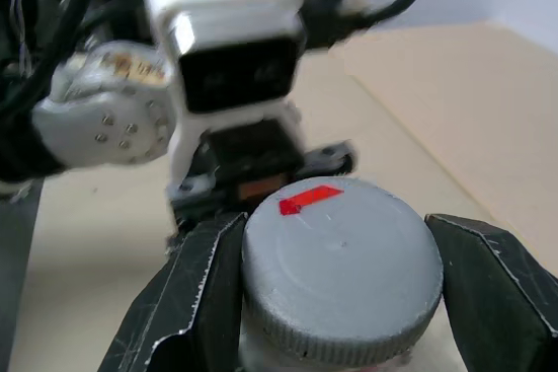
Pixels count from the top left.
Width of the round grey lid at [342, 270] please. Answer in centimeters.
4.4 cm
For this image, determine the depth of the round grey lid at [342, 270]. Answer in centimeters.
8.6 cm
